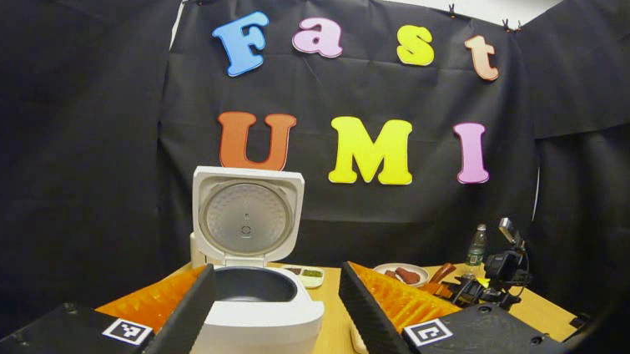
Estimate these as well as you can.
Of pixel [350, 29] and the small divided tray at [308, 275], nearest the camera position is the small divided tray at [308, 275].
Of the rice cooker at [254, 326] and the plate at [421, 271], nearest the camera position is the rice cooker.
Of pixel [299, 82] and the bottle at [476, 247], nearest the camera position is the bottle at [476, 247].
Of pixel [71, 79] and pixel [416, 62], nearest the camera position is pixel [71, 79].
